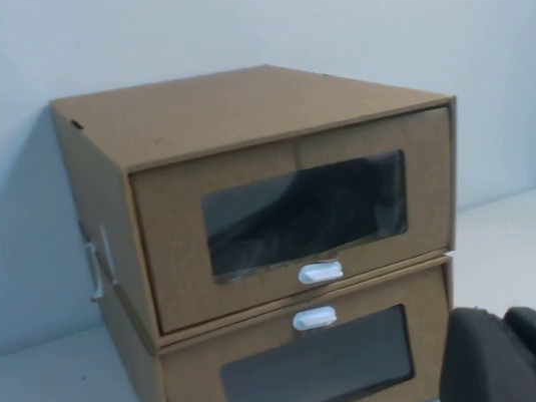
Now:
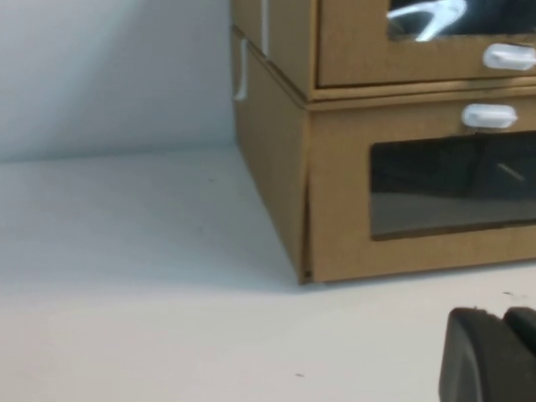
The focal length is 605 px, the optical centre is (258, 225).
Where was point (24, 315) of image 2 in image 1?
out of view
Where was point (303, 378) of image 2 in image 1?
out of view
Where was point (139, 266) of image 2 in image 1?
out of view
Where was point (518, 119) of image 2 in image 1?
[338, 315]
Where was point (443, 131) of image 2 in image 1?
[279, 340]
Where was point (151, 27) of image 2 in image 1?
[0, 239]
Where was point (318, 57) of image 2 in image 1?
[157, 311]
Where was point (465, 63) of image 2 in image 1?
[284, 285]
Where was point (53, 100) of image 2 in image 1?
out of view
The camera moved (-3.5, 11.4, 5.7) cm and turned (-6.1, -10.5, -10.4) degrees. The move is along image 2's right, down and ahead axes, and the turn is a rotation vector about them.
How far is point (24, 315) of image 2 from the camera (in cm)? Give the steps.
Same point in image 1: out of view, so can't triangulate
Estimated depth ≈ 43.3 cm
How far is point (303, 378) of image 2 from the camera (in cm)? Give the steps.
Same point in image 1: out of view, so can't triangulate
Estimated depth ≈ 37.0 cm
